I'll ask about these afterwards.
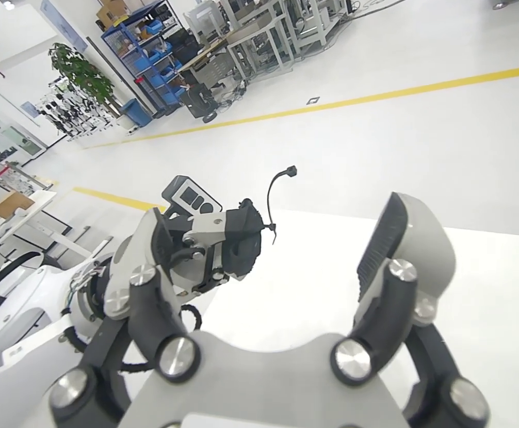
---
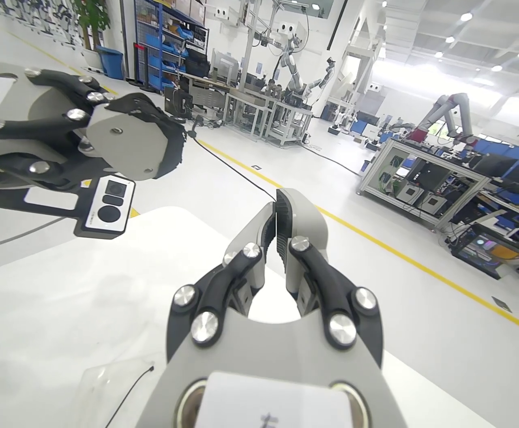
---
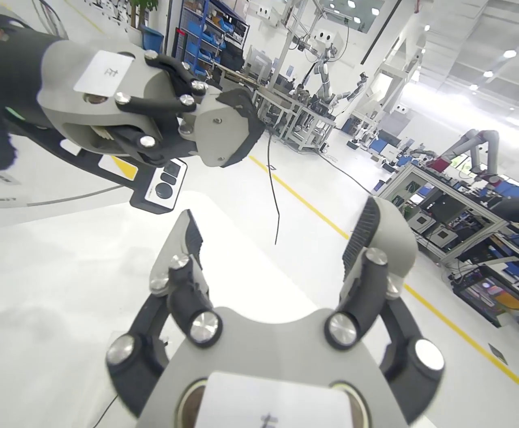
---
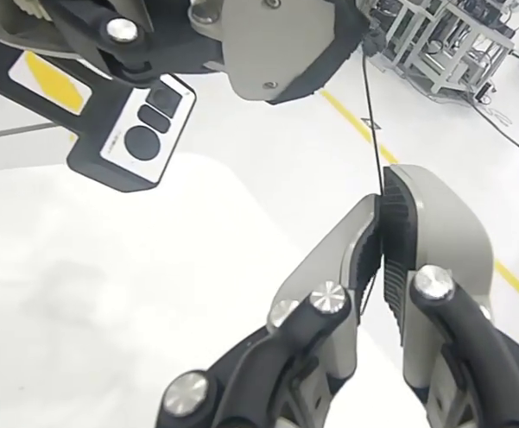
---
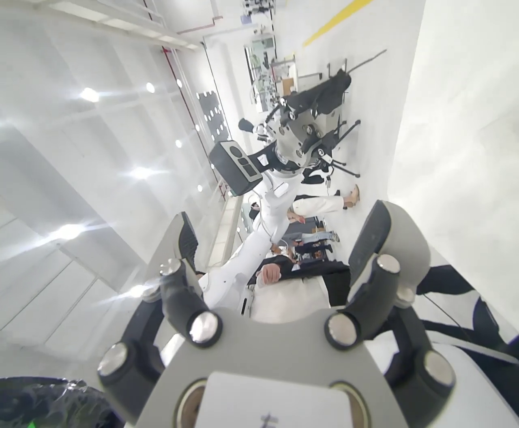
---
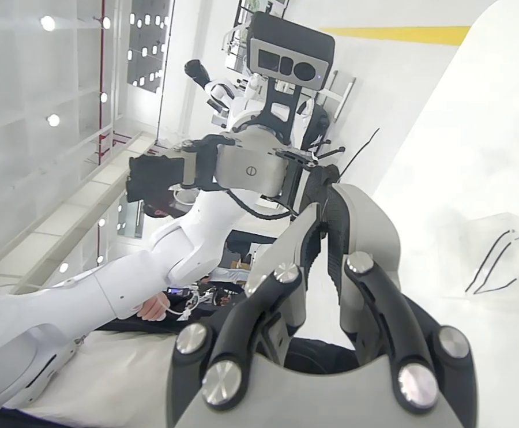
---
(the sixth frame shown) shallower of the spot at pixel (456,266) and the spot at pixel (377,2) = spot at pixel (456,266)
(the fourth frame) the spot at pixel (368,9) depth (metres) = 3.81
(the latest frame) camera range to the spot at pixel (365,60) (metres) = 2.22
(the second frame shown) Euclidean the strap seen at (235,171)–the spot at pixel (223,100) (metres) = 2.39
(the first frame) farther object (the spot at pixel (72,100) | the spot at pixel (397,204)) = spot at pixel (72,100)
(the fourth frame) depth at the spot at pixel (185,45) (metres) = 0.13
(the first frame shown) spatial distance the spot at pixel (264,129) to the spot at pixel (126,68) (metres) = 3.76
